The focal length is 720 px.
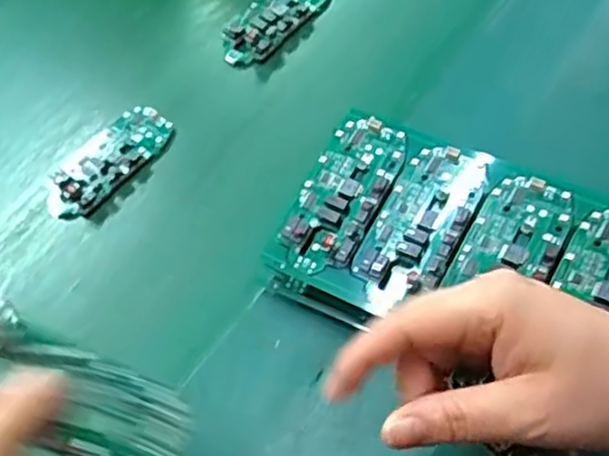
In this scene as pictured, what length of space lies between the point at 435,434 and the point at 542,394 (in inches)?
1.63

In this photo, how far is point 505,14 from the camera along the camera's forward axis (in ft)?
1.80

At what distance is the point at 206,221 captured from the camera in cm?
48.4

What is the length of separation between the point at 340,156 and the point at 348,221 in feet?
0.14

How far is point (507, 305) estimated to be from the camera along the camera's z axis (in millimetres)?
264

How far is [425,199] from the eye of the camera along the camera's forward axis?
0.39m

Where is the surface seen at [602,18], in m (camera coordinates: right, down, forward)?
(0.213, -0.148, 0.529)

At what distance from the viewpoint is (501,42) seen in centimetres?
56.1

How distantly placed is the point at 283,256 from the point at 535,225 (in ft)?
0.44

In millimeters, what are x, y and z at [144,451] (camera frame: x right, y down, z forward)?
(-70, 98, 304)

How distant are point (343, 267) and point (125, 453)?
0.15m

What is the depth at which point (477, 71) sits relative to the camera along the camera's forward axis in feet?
1.90

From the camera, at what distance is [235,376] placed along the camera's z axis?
0.41m

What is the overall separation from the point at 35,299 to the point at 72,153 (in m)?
0.12

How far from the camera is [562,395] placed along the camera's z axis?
254 millimetres

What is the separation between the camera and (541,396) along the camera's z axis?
0.26 meters

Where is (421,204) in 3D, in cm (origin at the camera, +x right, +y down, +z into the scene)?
(6.4, -1.2, 39.0)

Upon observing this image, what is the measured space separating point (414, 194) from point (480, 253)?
1.98 inches
